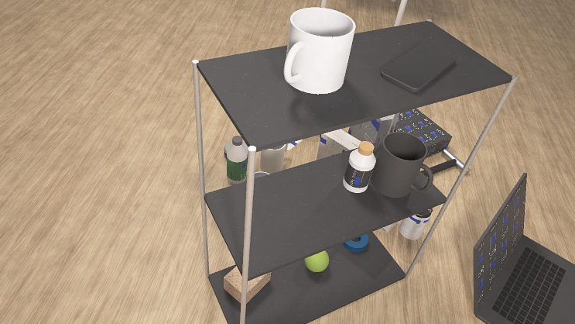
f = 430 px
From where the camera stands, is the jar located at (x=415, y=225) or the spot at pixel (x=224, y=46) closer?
jar located at (x=415, y=225)
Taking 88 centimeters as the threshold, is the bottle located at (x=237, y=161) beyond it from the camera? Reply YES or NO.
YES
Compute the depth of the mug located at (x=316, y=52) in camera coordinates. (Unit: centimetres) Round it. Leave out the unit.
58
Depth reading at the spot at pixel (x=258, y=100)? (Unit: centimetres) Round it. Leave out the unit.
60
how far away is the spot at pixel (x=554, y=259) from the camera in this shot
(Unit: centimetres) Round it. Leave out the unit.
123
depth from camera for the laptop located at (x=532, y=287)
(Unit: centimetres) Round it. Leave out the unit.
115
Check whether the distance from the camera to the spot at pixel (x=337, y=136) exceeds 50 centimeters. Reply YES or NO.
YES
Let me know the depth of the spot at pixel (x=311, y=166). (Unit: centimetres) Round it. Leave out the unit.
96
